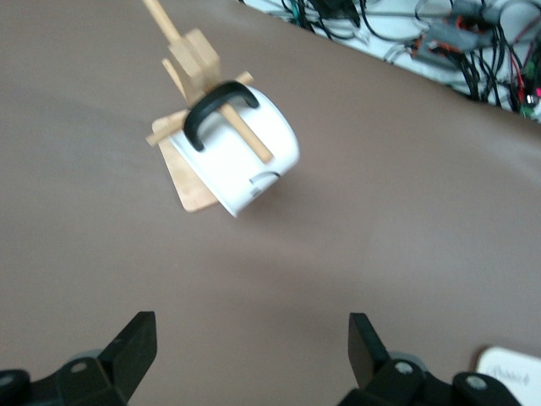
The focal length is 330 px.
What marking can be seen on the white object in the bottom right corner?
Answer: It has faint grey lettering printed on it.
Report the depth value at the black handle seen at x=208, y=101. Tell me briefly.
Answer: Depth: 0.24 meters.
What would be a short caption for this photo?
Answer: White mug by a wooden stand, seen between gripper fingers
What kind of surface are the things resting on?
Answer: They are on a plain, smooth, brownish-grey surface.
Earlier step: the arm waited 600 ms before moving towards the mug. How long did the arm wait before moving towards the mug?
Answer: 600 ms
